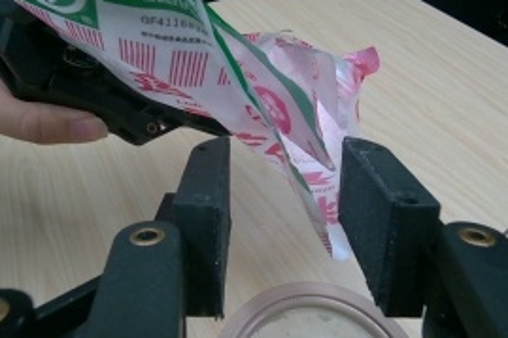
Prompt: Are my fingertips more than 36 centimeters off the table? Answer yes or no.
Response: no

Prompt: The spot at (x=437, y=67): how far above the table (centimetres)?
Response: 0.0

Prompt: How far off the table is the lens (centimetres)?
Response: 25.0

